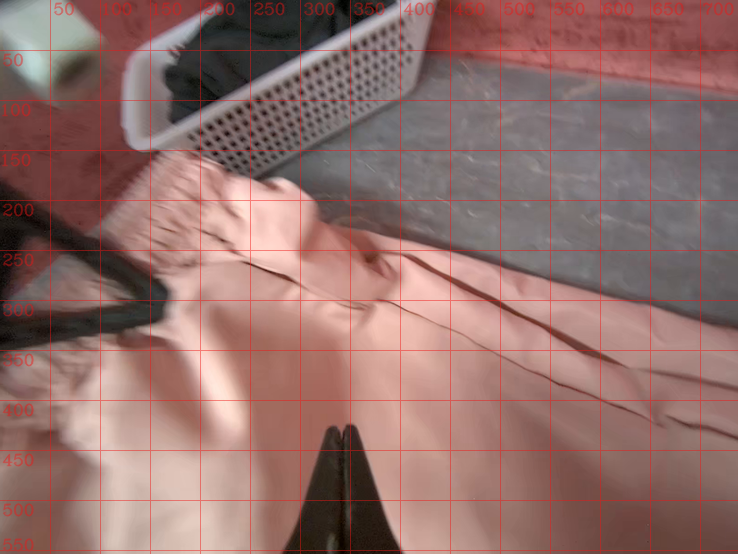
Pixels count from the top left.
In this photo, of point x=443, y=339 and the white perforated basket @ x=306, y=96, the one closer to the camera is point x=443, y=339.
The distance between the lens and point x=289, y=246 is 16.3 cm.
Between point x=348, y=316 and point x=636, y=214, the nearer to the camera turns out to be point x=348, y=316.
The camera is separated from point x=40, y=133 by 35.0 cm.
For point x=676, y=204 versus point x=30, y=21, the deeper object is point x=676, y=204.
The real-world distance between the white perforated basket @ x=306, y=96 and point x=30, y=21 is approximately 22.8 cm.
